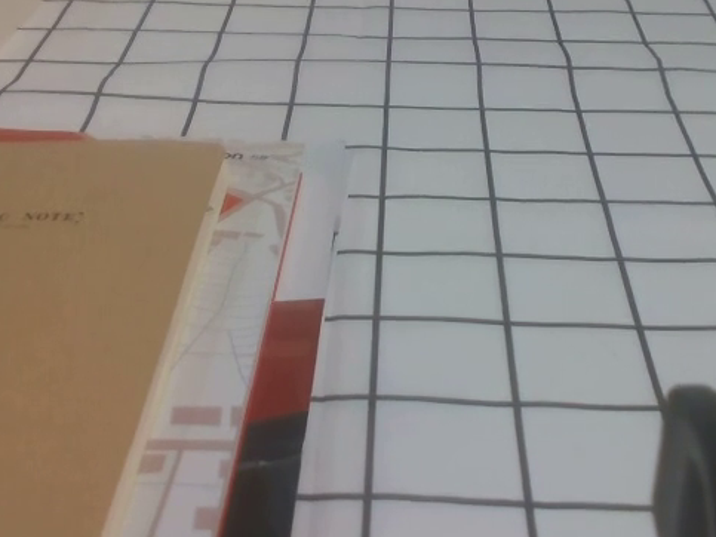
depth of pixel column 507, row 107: 0.440 m
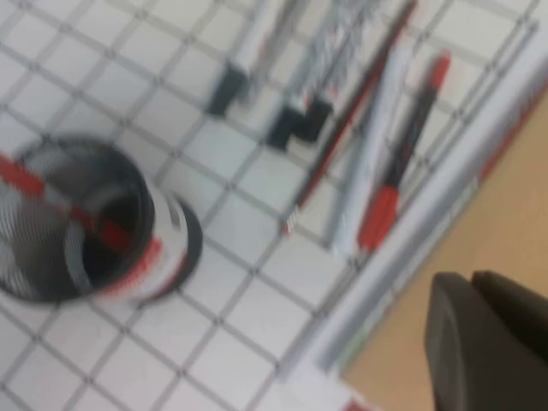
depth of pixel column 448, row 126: 0.326 m
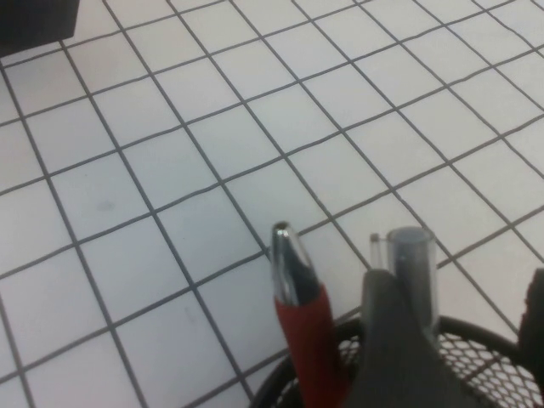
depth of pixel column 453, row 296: 0.244 m
